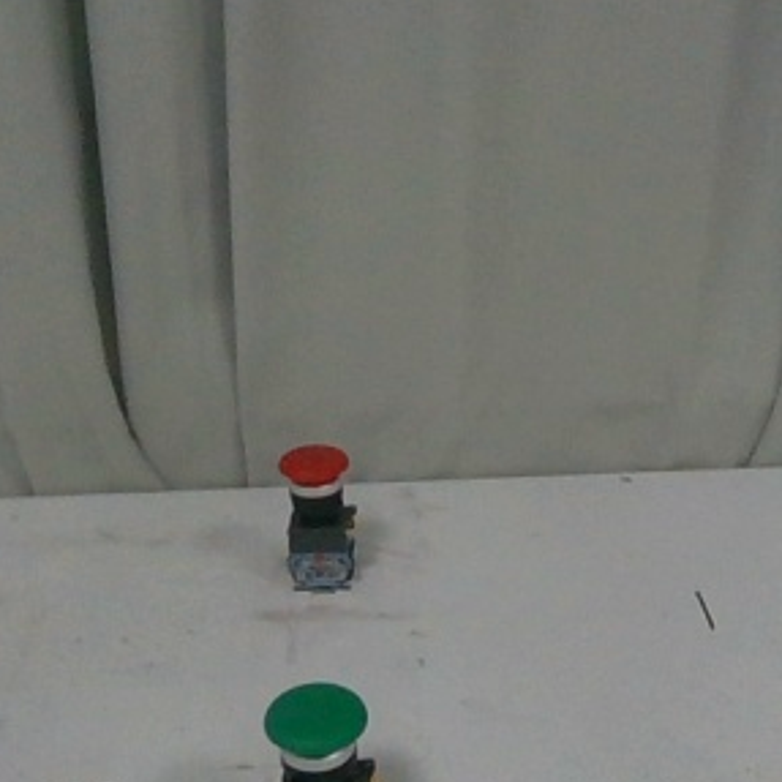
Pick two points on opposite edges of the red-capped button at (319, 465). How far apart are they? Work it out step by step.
True size: about 3.7 cm
Edges: (279, 465), (347, 465)
Size in the image = 347 - 279 = 68 px
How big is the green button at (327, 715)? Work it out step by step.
True size: about 3.8 cm
Edges: (268, 736), (363, 704)
Size in the image = sqrt((363 - 268)^2 + (736 - 704)^2) = 100 px
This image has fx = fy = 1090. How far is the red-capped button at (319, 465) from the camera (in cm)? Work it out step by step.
Depth = focal length * true size / size in the image = 1090 * 3.7 / 68 = 59.3 cm
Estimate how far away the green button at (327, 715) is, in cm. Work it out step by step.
Depth = focal length * true size / size in the image = 1090 * 3.8 / 100 = 41.4 cm
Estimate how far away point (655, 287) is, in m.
0.635
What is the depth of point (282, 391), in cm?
67.1
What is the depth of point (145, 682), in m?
0.546
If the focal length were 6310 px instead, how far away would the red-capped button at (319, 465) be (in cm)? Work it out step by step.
Depth = focal length * true size / size in the image = 6310 * 3.7 / 68 = 343.3 cm
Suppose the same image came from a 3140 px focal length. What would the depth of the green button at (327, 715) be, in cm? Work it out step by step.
Depth = focal length * true size / size in the image = 3140 * 3.8 / 100 = 119.3 cm
